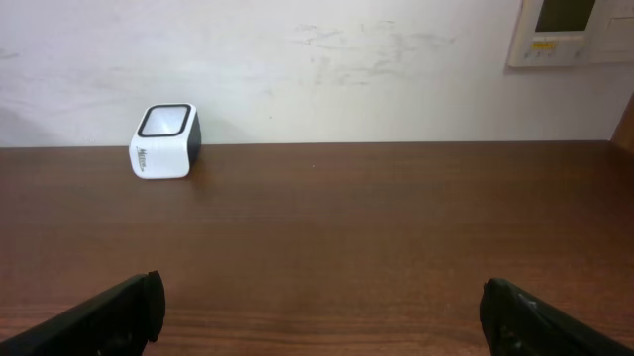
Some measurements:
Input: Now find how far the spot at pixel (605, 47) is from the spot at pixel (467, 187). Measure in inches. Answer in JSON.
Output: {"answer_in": 13.8}
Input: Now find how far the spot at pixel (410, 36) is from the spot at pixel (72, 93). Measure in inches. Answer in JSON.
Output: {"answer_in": 24.3}
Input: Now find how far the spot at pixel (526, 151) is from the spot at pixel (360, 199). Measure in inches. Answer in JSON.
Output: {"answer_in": 13.9}
